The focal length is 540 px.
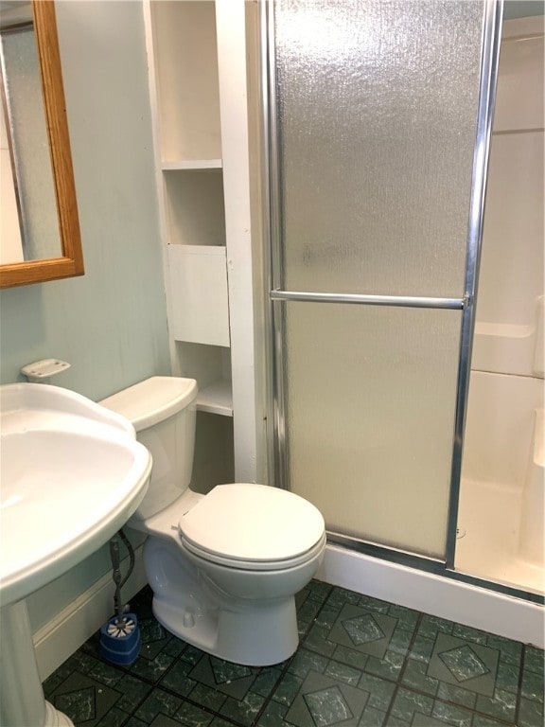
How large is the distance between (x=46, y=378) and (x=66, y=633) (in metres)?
0.80

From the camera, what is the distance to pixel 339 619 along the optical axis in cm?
179

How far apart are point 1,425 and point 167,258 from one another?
80 centimetres

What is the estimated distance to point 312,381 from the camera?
5.99 feet

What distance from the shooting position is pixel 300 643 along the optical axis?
1.69 meters

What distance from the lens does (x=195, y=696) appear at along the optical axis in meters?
1.53

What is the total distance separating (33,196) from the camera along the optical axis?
131cm

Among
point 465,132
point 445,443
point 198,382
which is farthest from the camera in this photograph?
point 198,382

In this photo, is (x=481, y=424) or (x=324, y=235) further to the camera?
(x=481, y=424)

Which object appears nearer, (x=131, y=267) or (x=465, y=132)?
(x=465, y=132)

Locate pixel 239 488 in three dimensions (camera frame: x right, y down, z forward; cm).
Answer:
(-10, 40, 171)

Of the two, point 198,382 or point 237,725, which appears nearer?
point 237,725

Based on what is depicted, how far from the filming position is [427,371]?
1626 millimetres

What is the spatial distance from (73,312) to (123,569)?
0.91 m

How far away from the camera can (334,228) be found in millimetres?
1652

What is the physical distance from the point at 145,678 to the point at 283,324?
1153mm

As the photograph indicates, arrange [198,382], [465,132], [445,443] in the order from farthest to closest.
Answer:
[198,382]
[445,443]
[465,132]

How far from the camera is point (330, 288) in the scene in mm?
1703

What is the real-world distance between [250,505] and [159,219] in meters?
0.97

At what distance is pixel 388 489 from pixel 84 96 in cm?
150

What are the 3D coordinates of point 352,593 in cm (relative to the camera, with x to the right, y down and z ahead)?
(28, 81, 191)

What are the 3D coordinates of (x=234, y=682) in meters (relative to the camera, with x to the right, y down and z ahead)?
(-0.11, 0.92, 1.57)

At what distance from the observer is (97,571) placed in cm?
174
